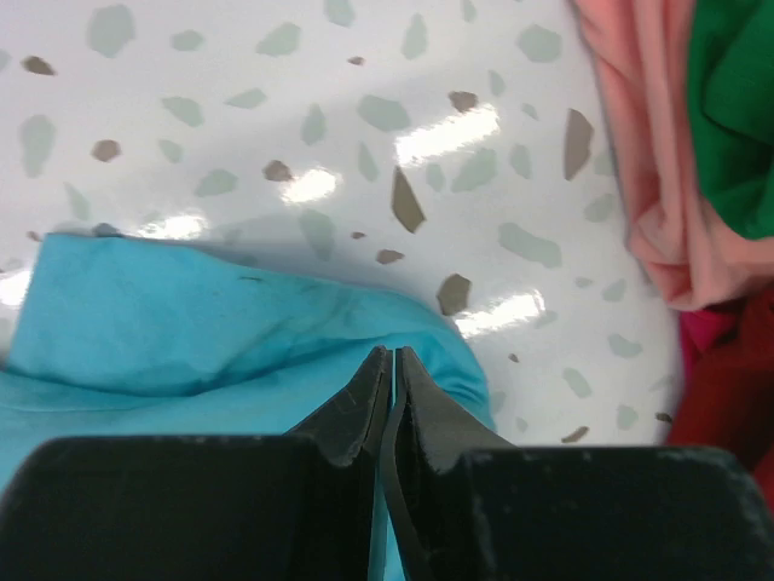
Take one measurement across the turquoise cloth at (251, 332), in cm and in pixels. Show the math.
True size ~ 18.1 cm
Opposite edges: (8, 364), (429, 310)
Apparent size = sqrt((429 - 8)**2 + (364 - 310)**2) = 424 px
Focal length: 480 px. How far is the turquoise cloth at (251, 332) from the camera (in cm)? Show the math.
Distance from the camera = focal length * true size / apparent size = 480 * 18.1 / 424 = 20.5 cm
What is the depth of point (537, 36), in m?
0.18
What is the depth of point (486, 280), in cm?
20.9
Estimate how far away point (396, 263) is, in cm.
20.3
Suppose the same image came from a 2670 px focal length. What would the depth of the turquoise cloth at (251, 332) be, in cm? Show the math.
Distance from the camera = focal length * true size / apparent size = 2670 * 18.1 / 424 = 114.0 cm
